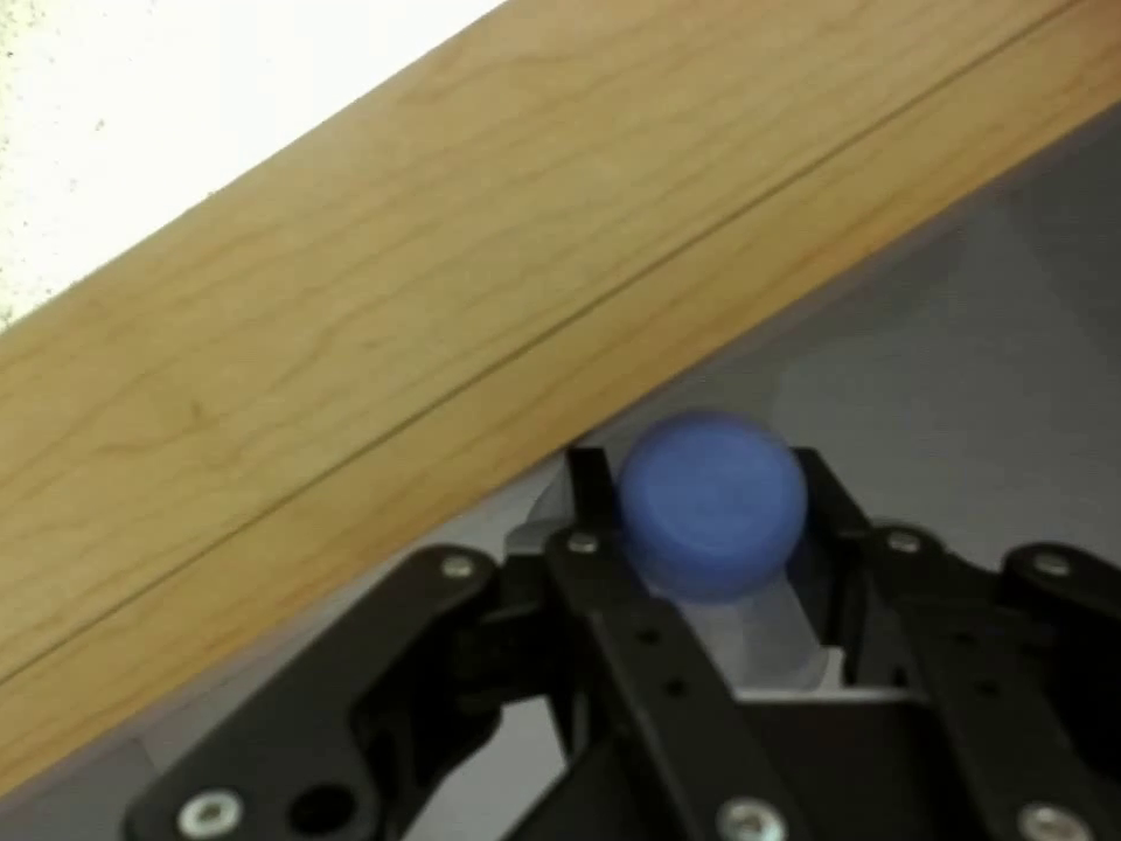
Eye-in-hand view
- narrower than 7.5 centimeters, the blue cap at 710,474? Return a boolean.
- true
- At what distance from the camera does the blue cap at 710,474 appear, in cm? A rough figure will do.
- That's 15 centimeters.
